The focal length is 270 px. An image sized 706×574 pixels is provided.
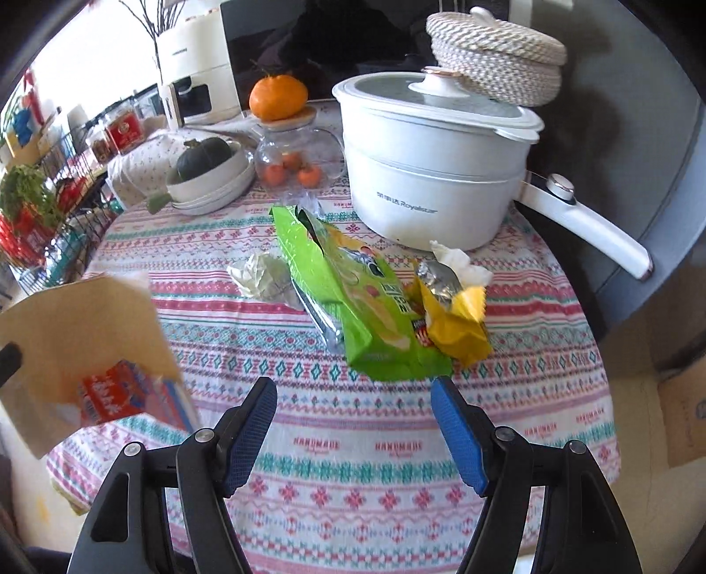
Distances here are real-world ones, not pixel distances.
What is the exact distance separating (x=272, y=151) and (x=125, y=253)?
1.061 feet

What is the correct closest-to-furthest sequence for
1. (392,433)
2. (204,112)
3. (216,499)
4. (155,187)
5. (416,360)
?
1. (216,499)
2. (416,360)
3. (392,433)
4. (204,112)
5. (155,187)

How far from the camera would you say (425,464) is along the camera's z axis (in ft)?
0.649

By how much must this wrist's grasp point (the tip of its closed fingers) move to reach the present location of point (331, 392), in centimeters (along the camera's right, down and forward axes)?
(-2.2, 3.7, 10.8)

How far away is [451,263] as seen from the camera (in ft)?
0.809

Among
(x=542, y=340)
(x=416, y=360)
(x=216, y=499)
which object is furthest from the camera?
(x=542, y=340)

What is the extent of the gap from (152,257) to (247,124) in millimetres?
306

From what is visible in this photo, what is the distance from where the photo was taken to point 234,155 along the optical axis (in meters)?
0.351

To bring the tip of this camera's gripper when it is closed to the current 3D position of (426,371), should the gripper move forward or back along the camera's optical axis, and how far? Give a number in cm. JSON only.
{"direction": "forward", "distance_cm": 7.1}

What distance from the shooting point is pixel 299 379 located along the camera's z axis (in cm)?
24.5

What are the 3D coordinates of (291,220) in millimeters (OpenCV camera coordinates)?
(-50, -71, 203)

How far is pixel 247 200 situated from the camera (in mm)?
392

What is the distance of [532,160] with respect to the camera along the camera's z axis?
47.0 cm

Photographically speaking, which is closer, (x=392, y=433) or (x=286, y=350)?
(x=392, y=433)

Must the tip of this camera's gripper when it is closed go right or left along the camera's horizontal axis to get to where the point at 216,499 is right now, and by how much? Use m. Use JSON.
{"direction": "left", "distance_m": 0.035}

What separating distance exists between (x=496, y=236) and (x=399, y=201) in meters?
0.165

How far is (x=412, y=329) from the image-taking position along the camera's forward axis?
206 mm

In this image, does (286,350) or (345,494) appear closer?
(345,494)

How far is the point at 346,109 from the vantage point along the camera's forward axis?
21.6 centimetres

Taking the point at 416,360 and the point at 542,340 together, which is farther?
the point at 542,340

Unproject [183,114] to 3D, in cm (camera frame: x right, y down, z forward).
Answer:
(-37.0, -42.5, 38.4)

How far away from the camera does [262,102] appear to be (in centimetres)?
26.3

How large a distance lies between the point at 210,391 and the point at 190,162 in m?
0.355

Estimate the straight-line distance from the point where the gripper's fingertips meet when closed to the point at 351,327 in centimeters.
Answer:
3.3

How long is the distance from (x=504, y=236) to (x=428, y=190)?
16.5cm

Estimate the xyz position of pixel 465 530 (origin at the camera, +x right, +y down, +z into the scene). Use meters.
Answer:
(0.093, 0.186, 0.159)

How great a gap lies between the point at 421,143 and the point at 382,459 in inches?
10.47
